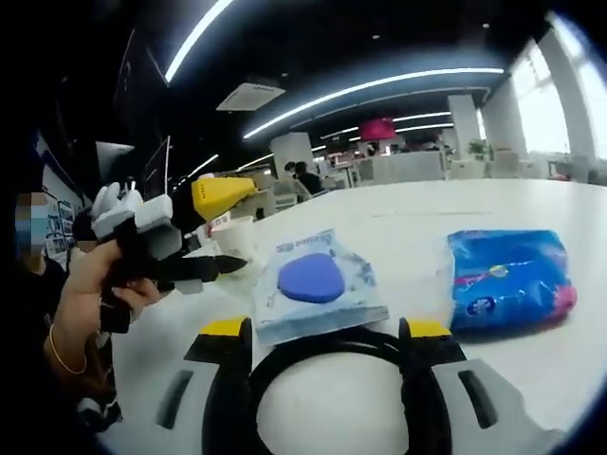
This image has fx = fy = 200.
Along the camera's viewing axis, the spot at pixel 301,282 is 21.2cm out.
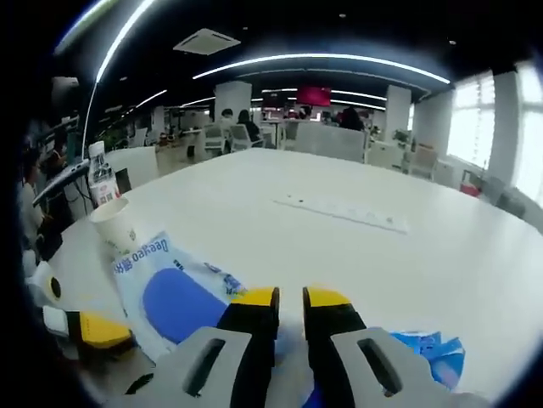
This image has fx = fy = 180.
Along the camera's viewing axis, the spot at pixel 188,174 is 55.2cm out.
